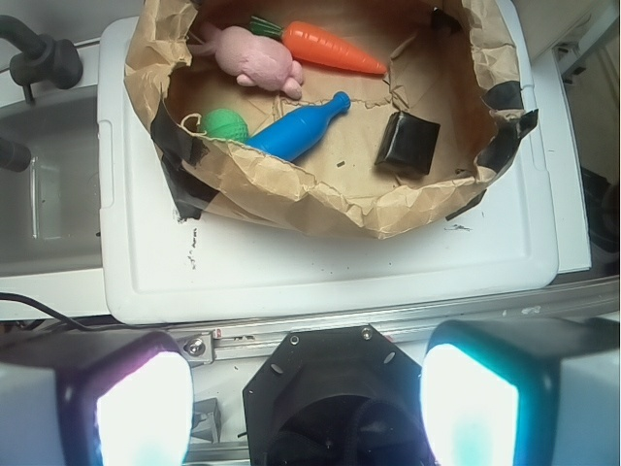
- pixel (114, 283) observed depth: 28.1 cm
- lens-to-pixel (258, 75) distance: 25.7 cm
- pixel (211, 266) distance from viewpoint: 28.2 cm
